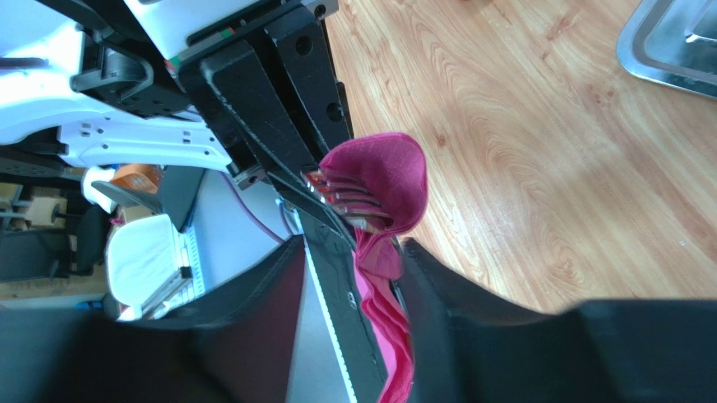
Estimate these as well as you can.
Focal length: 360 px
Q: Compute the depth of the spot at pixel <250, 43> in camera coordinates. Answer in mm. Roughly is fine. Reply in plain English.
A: Roughly 143 mm from the viewpoint.
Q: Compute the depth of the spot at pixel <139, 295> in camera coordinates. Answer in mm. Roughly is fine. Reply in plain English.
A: Roughly 1246 mm from the viewpoint.
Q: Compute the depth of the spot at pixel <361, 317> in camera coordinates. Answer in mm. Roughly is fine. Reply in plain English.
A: Roughly 501 mm from the viewpoint.
